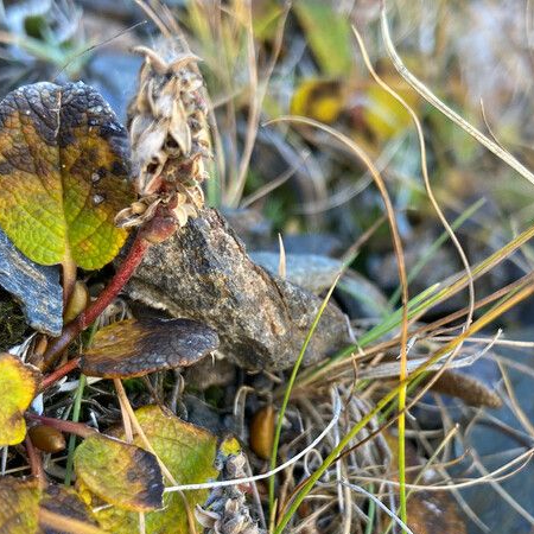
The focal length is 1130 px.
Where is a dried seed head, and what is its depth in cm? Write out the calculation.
Position in the image: (167, 145)
Edge pixels: (160, 240), (172, 52)
Apparent size = sqrt((172 - 160)^2 + (240 - 52)^2) = 188 px
Real size: about 2.0 cm
Depth = focal length * real size / apparent size = 1130 * 2.0 / 188 = 12.0 cm
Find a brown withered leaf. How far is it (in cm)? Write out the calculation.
Position in the image: (58, 172)
Edge pixels: (39, 82), (77, 265)
Apparent size = sqrt((77 - 39)^2 + (265 - 82)^2) = 187 px
Real size: about 2.3 cm
Depth = focal length * real size / apparent size = 1130 * 2.3 / 187 = 13.9 cm
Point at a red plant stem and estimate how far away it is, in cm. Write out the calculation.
Position in the image: (96, 304)
Edge pixels: (43, 367), (147, 242)
Apparent size = sqrt((147 - 43)^2 + (367 - 242)^2) = 163 px
Real size: about 2.0 cm
Depth = focal length * real size / apparent size = 1130 * 2.0 / 163 = 13.9 cm
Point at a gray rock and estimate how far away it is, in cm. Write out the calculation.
Position in the image: (234, 298)
Edge pixels: (148, 250), (336, 350)
Apparent size = sqrt((336 - 148)^2 + (350 - 250)^2) = 213 px
Real size: about 2.7 cm
Depth = focal length * real size / apparent size = 1130 * 2.7 / 213 = 14.3 cm
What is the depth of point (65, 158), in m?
0.14
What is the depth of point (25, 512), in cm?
12.6
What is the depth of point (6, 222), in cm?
13.8
